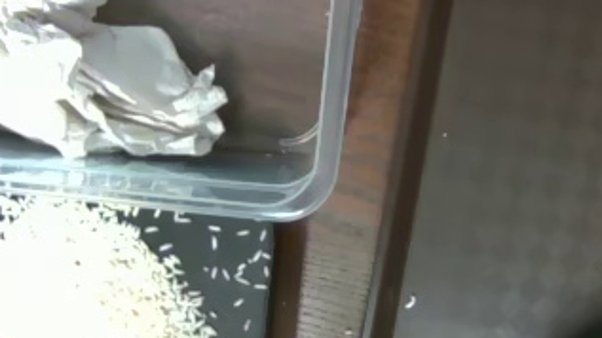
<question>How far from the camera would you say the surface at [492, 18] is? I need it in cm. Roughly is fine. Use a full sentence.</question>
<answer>In camera coordinates, the surface at [492, 18] has a depth of 29 centimetres.</answer>
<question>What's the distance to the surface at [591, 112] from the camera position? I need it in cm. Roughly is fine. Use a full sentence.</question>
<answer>The surface at [591, 112] appears at a camera distance of 28 centimetres.</answer>
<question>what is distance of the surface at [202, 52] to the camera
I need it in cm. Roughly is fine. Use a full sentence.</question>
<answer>From the viewpoint of this photo, the surface at [202, 52] is 32 centimetres away.</answer>
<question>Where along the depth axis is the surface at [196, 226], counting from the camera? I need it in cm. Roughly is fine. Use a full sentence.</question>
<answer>From where the picture was taken, the surface at [196, 226] is about 33 centimetres away.</answer>
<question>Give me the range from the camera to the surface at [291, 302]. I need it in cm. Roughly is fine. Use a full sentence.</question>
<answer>The estimated depth of the surface at [291, 302] from the camera is 32 centimetres.</answer>
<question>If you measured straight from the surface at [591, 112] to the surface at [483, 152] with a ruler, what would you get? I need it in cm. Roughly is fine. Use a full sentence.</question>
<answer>Measured point to point, the surface at [591, 112] and the surface at [483, 152] are 6 centimetres apart.</answer>
